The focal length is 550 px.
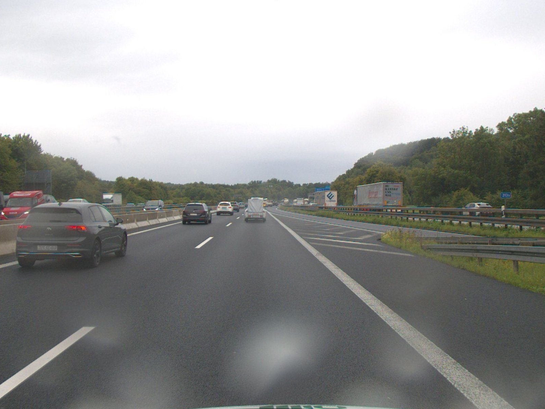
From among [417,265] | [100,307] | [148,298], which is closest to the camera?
[100,307]

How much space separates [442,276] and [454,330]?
5.51 m

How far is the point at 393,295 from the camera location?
948 cm

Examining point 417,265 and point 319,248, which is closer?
point 417,265

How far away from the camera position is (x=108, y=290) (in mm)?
9406

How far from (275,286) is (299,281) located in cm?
77

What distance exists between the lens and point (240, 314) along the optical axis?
7649 millimetres

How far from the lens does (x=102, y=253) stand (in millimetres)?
13066

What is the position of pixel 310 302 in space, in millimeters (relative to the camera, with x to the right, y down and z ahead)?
(591, 1449, 8559)

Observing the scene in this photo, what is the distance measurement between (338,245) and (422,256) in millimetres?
4423

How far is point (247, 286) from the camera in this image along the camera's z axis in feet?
33.1

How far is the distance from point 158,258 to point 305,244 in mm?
6687

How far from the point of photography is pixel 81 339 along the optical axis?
20.1 ft

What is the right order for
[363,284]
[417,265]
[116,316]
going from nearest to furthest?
[116,316] → [363,284] → [417,265]

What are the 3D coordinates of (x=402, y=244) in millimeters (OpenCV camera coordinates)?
(4834, 1437, 20504)

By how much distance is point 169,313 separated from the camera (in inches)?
299

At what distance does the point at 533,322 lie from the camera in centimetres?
729

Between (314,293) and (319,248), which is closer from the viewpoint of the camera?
(314,293)

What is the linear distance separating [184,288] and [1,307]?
2.97 meters

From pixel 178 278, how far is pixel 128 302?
9.32 ft

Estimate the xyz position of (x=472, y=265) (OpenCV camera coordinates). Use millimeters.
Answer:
(5024, 1456, 13814)

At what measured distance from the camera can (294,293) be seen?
364 inches

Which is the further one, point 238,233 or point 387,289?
point 238,233
